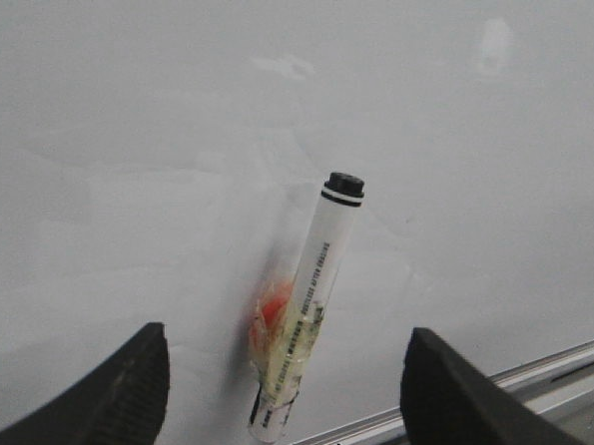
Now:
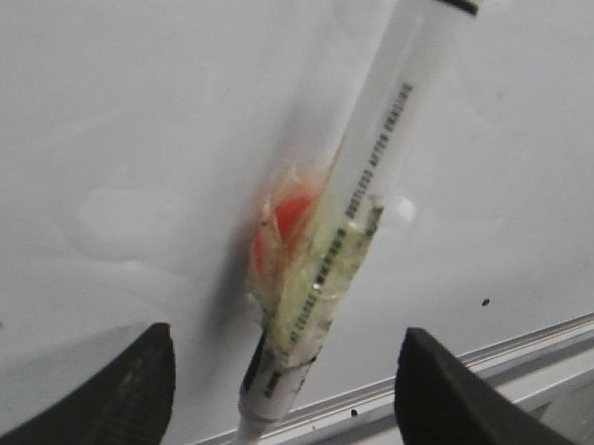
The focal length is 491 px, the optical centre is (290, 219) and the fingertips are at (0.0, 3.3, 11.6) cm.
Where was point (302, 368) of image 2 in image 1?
[285, 407]
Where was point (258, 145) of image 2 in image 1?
[249, 274]
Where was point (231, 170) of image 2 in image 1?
[234, 289]
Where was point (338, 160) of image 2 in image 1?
[295, 281]
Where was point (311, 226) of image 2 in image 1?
[283, 319]
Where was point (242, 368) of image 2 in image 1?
[248, 411]
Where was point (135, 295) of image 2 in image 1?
[180, 366]
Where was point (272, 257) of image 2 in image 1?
[261, 338]
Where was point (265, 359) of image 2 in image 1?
[261, 403]
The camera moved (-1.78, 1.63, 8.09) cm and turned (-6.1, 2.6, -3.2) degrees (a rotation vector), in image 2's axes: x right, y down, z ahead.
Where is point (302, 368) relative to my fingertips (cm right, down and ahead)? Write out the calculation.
Match in image 1: (285, 407)
Lens distortion: small
Without the rotation = (285, 407) rotated by (6.1, -2.6, 3.2) degrees = (254, 348)
Disparity in x = 254 − 302 = -48 px
Pixels from centre = 254 − 290 = -36 px
Depth = (focal length × move right − pixels from centre × move ahead) ÷ disparity = (491 × (-1.78) − (-36) × 8.09) ÷ (-48) = (-873.98 − (-291.24)) ÷ (-48) = -582.74 ÷ (-48) = 12.1 cm
Right of the camera = (x − centre x) × depth ÷ focal length = (302 − 290) × 12.1 ÷ 491 = 0.3 cm
Down from the camera = (y − centre y) × depth ÷ focal length = (368 − 219) × 12.1 ÷ 491 = 3.7 cm
From the fingertips = (right, down, depth) − fingertips = (0.3, 3.7, 12.1) − (0.0, 3.3, 11.6) = (0.3, 0.4, 0.5) cm
Between the fingers? yes
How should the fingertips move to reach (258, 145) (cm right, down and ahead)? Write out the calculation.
Match in image 1: (249, 274)
Lens distortion: small
Without the rotation = (249, 274) rotated by (6.1, -2.6, 3.2) degrees = (225, 219)
Disparity in y = 219 − 145 = 74 px
Pixels from centre = 219 − 219 = 0 px
Depth = (focal length × move down − pixels from centre × move ahead) ÷ disparity = (491 × 1.63 − 0 × 8.09) ÷ 74 = (800.33 − 0) ÷ 74 = 800.33 ÷ 74 = 10.8 cm
Right of the camera = (x − centre x) × depth ÷ focal length = (258 − 290) × 10.8 ÷ 491 = -0.7 cm
Down from the camera = (y − centre y) × depth ÷ focal length = (145 − 219) × 10.8 ÷ 491 = -1.6 cm
From the fingertips = (right, down, depth) − fingertips = (-0.7, -1.6, 10.8) − (0.0, 3.3, 11.6) = (-0.7, -4.9, -0.8) cm
Between the fingers? no
